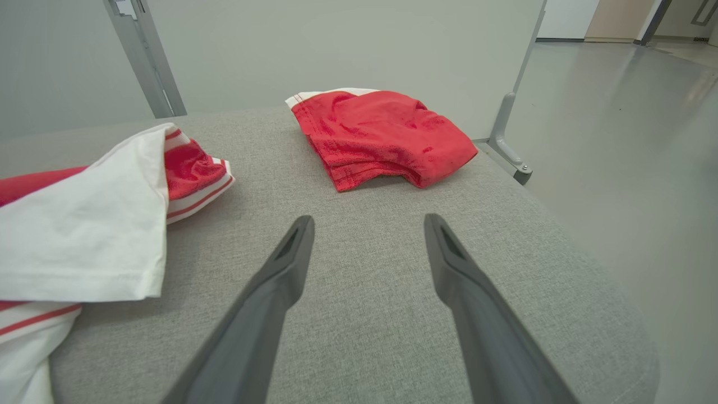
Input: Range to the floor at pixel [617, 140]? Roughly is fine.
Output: approx. 153 centimetres
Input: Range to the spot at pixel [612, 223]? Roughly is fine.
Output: approx. 106 centimetres
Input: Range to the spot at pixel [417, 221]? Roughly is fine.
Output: approx. 25 centimetres
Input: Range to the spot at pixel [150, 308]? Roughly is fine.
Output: approx. 17 centimetres
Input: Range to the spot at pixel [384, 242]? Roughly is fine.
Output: approx. 23 centimetres
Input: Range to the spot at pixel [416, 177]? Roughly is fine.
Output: approx. 28 centimetres
